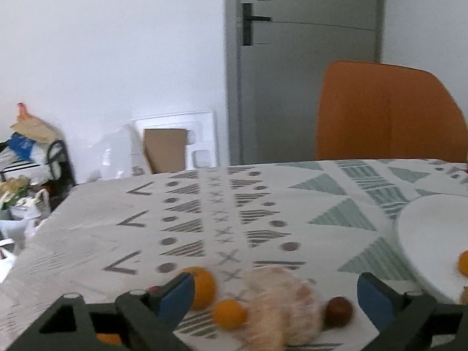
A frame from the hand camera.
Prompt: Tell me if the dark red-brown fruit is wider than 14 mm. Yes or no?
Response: yes

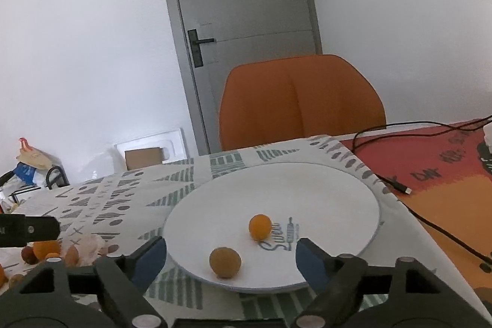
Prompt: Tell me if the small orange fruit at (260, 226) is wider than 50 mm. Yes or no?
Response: no

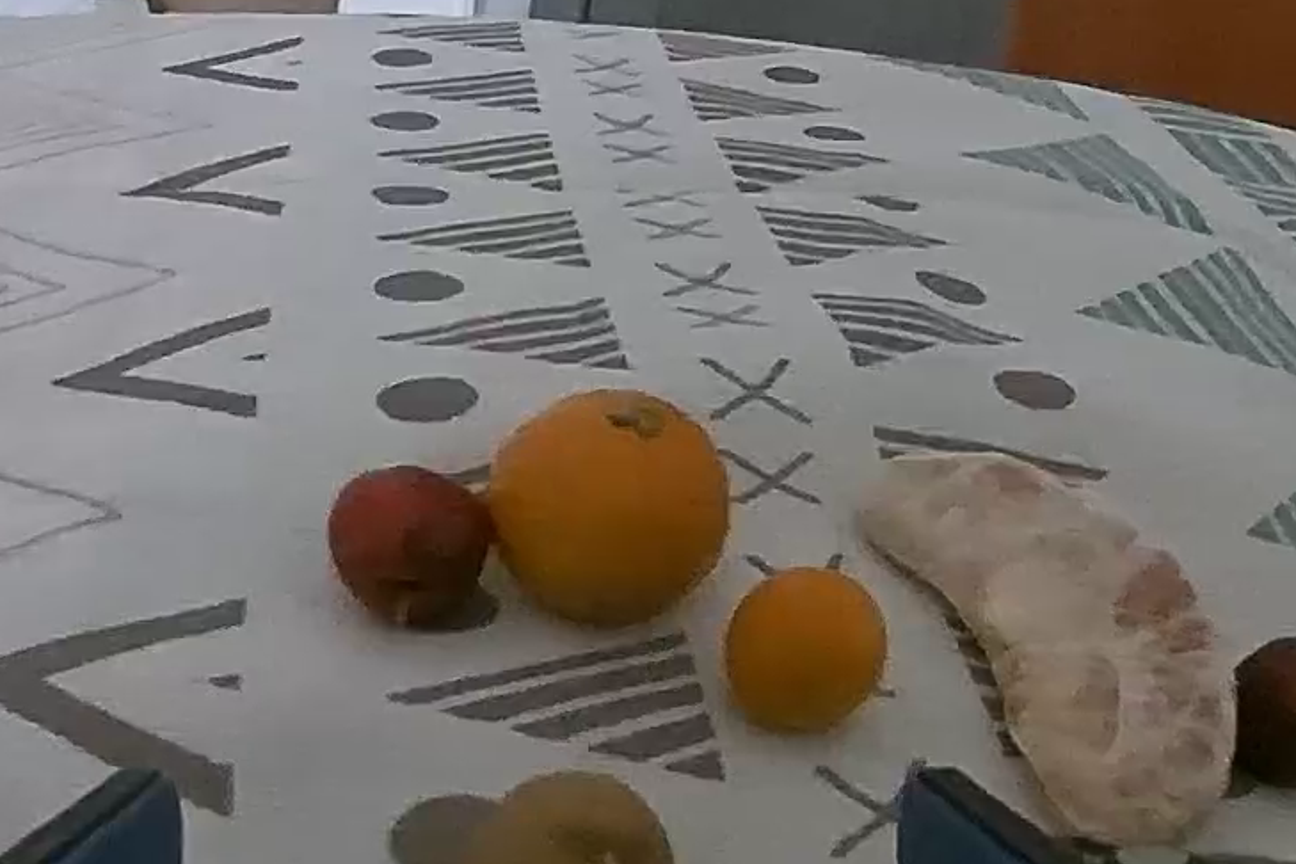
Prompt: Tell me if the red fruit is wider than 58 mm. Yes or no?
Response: no

